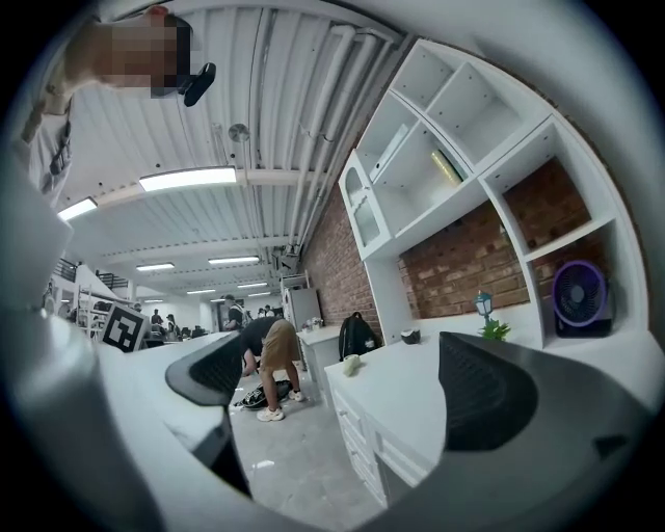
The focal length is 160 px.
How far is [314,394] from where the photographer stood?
1.676 metres

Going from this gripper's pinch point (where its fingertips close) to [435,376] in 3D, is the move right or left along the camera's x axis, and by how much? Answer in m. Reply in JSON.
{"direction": "right", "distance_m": 0.310}

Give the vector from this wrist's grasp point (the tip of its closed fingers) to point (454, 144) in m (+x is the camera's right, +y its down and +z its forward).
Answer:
(0.389, -0.420, 0.247)

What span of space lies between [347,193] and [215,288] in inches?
198.45

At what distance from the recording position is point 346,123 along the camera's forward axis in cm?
123.9

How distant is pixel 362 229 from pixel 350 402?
33.13 inches

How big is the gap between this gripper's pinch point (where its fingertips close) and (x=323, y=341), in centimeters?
163.3

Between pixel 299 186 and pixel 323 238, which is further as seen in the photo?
pixel 323 238

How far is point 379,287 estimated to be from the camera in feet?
2.998

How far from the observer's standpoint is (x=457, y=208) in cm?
49.5

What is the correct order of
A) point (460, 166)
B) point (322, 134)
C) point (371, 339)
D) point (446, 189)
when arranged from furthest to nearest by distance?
point (322, 134)
point (371, 339)
point (446, 189)
point (460, 166)

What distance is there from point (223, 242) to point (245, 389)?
125.35 inches

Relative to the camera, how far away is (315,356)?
149.7 cm

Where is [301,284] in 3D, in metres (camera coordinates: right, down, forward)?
(-0.808, 0.593, 3.928)

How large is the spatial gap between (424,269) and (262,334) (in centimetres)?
161.1

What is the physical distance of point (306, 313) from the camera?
2970mm

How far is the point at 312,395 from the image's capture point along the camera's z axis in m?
1.654

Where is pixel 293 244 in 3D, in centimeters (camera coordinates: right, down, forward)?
(-95.5, -38.9, 366.9)

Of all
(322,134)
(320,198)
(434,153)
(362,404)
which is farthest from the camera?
(320,198)

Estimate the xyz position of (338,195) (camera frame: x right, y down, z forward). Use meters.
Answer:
(0.060, -0.839, 1.934)

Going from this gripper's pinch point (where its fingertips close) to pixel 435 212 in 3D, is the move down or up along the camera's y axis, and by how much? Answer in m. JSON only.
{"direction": "up", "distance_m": 0.232}

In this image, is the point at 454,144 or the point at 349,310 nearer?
the point at 454,144

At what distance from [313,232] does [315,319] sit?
1.732 meters

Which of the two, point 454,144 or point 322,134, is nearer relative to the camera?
point 454,144

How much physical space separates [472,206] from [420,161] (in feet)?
1.095

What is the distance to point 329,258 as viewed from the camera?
243.8 centimetres

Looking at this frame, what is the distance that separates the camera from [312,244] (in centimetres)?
342.1
